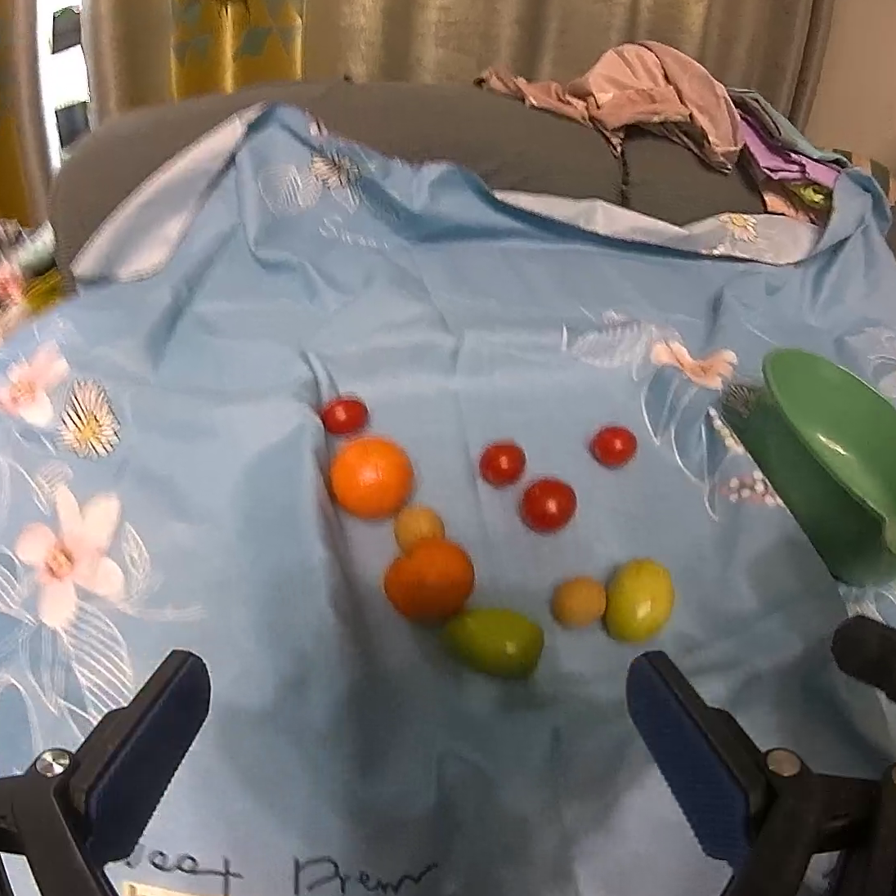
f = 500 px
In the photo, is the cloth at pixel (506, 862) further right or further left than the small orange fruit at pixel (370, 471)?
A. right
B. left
A
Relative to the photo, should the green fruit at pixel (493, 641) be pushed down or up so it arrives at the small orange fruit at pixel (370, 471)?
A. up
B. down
A
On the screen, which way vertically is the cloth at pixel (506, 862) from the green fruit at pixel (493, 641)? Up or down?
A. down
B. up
A
